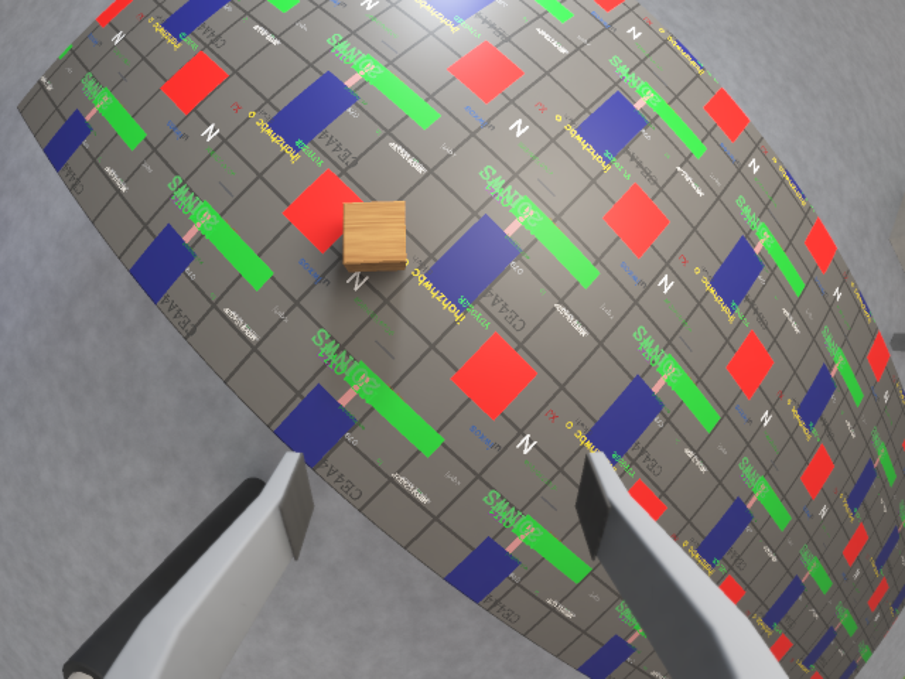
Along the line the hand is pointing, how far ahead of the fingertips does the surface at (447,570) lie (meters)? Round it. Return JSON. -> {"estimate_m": 0.17}
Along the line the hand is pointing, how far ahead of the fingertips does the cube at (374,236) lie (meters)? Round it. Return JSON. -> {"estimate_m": 0.24}
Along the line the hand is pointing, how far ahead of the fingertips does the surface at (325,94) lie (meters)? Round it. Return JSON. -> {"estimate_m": 0.33}
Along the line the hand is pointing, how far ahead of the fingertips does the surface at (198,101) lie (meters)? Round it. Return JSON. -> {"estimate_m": 0.32}
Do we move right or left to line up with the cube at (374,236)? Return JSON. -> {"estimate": "left"}
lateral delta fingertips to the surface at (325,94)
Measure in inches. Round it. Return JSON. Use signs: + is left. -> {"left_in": 4}
